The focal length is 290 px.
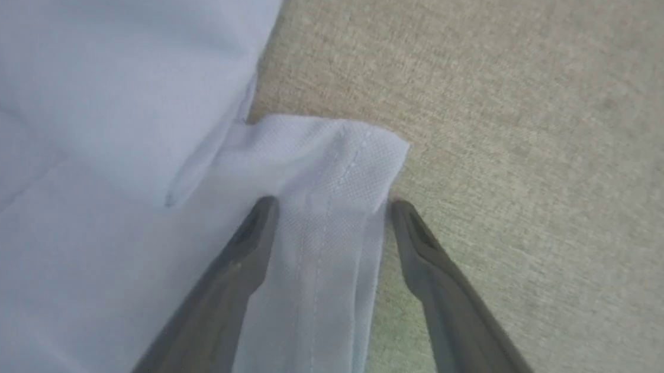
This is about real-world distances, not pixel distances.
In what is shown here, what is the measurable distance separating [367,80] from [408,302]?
75mm

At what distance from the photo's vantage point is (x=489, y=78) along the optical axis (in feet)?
0.32

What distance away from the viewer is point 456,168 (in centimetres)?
9.9

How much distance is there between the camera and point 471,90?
0.10 m

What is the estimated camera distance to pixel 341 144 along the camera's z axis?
95 millimetres

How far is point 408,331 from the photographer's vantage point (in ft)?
0.33

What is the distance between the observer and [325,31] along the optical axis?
91mm

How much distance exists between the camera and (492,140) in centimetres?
9.9

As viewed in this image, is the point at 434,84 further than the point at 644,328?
No

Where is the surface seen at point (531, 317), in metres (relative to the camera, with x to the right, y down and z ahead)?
(0.073, 0.048, 0.108)

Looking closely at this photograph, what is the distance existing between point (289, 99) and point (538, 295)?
0.11m

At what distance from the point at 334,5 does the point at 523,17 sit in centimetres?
6.6

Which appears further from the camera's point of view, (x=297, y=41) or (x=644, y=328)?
(x=644, y=328)

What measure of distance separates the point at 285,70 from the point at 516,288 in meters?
0.11

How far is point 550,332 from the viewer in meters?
0.11

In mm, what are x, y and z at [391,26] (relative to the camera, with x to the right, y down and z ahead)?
(19, -51, 91)

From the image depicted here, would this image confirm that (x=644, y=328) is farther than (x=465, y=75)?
Yes

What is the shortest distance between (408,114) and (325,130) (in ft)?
0.09

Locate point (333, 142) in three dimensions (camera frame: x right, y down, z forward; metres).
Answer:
(0.001, -0.014, 0.096)

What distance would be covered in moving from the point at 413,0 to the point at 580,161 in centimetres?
8.3

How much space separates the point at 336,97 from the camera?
0.308ft
